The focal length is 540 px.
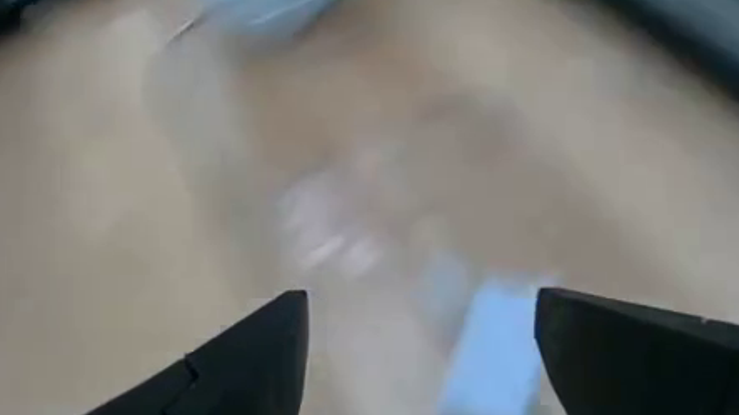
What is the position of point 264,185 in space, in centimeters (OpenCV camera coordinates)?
(-6.0, -1.2, 31.4)

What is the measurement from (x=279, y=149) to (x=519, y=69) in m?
0.156

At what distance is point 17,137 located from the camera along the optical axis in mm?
362

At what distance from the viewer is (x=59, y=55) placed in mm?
405

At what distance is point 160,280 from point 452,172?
0.550 ft

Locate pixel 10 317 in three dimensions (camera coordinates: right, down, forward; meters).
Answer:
(-0.191, 0.059, 0.287)

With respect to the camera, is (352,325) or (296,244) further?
(296,244)

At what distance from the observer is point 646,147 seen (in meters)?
0.293

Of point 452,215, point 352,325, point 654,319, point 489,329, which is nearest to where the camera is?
point 654,319

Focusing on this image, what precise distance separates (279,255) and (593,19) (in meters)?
0.252

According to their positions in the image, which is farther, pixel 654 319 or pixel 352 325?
pixel 352 325

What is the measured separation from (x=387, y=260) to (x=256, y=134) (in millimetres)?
123

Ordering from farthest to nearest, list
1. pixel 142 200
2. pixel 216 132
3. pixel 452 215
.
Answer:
pixel 216 132 > pixel 142 200 > pixel 452 215

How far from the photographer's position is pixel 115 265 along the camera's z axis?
29.6 centimetres

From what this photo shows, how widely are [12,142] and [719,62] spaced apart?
439 mm

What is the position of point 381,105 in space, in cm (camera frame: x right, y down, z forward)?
(0.7, -6.2, 33.6)

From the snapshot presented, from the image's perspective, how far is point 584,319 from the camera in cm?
8.5

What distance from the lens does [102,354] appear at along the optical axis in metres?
0.268

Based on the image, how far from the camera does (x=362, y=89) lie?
1.136 ft

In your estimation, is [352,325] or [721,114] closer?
[352,325]

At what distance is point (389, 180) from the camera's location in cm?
30.4

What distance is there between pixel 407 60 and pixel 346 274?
0.513 feet

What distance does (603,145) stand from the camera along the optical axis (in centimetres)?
29.8
